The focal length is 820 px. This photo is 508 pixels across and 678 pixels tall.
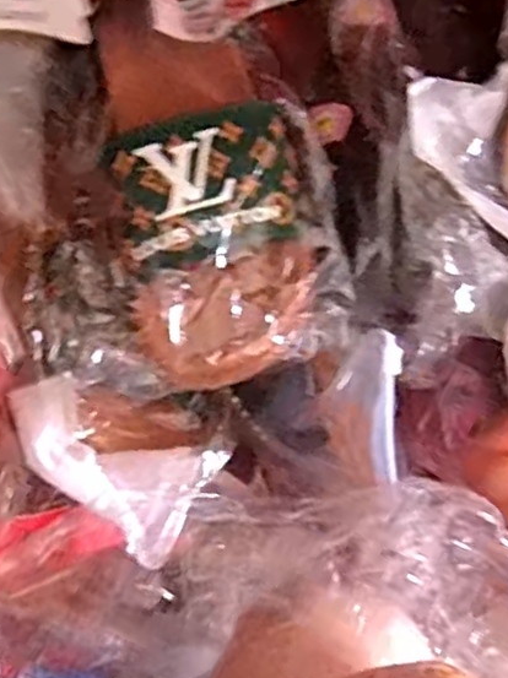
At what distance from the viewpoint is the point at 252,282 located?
1.193ft

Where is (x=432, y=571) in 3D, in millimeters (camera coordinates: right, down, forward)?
(79, 103, 352)

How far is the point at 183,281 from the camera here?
363 mm

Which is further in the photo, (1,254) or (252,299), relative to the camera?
(1,254)

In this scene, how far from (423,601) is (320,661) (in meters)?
0.055

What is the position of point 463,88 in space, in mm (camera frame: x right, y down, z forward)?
(96, -114, 377)

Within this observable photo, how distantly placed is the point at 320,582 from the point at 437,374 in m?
0.129

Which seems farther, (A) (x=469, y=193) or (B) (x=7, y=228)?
(B) (x=7, y=228)

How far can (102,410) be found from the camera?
40.1 centimetres

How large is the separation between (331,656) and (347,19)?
1.041 feet

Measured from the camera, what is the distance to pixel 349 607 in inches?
14.32

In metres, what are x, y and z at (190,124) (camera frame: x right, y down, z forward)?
(-0.028, -0.097, 0.376)

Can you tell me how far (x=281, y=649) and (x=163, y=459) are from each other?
0.344 ft

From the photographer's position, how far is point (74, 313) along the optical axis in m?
0.396

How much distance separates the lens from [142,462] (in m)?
0.393

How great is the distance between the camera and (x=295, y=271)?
371 mm

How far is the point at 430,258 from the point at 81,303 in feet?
0.545

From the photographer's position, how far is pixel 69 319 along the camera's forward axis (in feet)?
1.284

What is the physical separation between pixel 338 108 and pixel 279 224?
84mm

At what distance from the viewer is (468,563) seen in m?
0.347
